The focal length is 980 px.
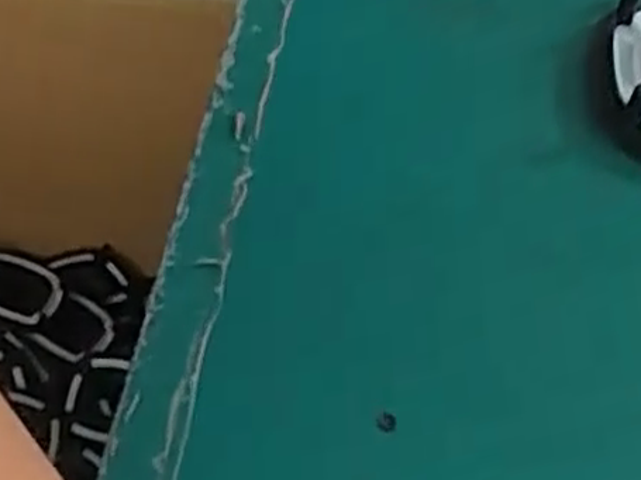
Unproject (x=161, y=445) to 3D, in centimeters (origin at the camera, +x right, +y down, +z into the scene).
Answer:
(-4.5, 5.8, 27.5)

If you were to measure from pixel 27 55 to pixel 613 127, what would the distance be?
77.9 cm

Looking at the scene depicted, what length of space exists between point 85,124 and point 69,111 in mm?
27

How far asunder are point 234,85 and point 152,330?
0.369ft

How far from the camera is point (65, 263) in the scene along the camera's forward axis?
3.613 ft

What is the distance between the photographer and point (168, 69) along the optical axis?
99.4 cm

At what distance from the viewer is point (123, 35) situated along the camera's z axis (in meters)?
0.94

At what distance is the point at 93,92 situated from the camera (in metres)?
1.05

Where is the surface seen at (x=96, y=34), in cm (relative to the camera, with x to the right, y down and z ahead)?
(-21.8, -20.0, 94.1)

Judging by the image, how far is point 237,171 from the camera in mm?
340

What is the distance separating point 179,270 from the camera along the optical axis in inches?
12.31

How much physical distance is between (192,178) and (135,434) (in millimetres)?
98

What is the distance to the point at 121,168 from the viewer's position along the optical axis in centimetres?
117.2

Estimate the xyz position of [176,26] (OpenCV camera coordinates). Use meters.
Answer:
(-0.135, -0.201, 0.910)

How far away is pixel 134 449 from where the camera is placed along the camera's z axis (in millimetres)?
274

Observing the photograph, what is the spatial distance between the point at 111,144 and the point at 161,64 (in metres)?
0.19

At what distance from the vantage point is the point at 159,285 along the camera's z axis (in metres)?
0.31

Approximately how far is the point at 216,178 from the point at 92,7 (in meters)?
0.62
